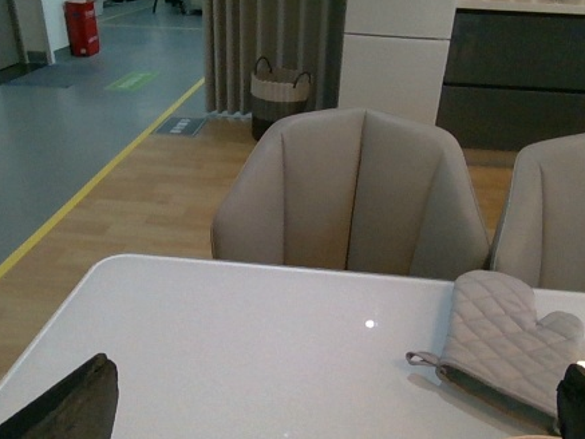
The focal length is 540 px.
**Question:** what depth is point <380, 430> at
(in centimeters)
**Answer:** 51.9

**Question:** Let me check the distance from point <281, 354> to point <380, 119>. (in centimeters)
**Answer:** 43.6

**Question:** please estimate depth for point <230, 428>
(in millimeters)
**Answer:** 519

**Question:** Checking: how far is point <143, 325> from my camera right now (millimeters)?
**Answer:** 674

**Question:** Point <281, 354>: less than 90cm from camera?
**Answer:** yes

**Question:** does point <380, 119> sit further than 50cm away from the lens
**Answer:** yes

